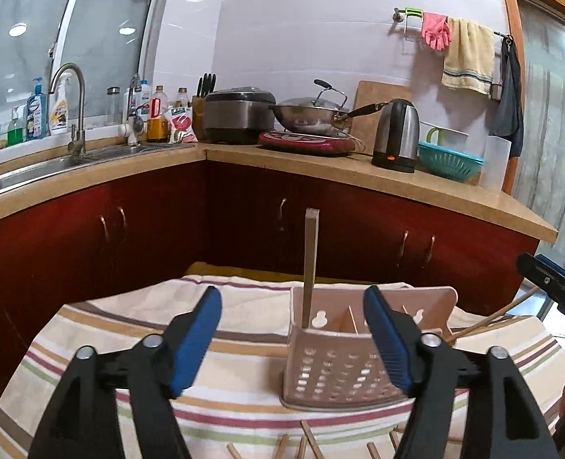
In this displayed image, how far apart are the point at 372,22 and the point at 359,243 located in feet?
3.511

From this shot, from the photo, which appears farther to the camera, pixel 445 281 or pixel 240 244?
pixel 240 244

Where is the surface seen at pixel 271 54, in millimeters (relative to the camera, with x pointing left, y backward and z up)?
(70, -1150, 962)

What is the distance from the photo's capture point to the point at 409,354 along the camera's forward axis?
7.0 cm

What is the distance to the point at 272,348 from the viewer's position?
33.4 cm

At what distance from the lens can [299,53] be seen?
108.3 cm

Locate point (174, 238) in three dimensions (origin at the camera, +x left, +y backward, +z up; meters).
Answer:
(0.366, -0.806, -0.032)

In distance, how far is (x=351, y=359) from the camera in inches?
7.69

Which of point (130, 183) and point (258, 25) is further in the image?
point (258, 25)

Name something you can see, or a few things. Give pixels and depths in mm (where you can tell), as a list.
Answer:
- wooden counter [417, 179]
- sink [47, 163]
- striped tablecloth [231, 332]: 361 mm
- pink perforated utensil basket [350, 355]: 192 mm

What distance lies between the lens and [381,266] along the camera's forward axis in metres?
0.661

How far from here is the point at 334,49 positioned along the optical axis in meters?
0.996

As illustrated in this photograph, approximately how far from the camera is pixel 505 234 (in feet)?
1.503

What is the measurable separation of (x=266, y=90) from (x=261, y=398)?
1.381 metres

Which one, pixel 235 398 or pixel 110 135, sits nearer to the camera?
pixel 235 398

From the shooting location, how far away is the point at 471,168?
685mm

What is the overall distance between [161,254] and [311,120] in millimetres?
682

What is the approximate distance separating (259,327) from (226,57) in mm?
1551
